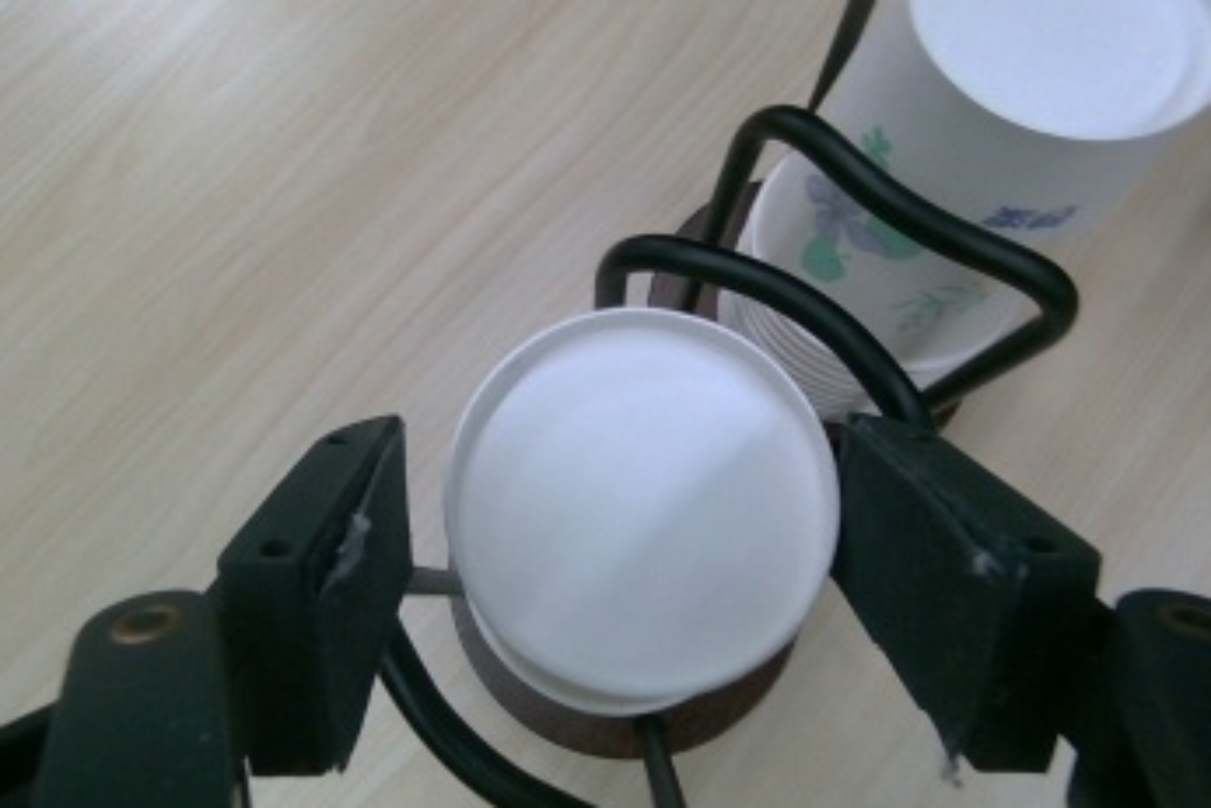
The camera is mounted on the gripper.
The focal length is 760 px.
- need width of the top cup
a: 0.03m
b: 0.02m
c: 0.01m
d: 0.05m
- d
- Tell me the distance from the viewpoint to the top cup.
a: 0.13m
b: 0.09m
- b
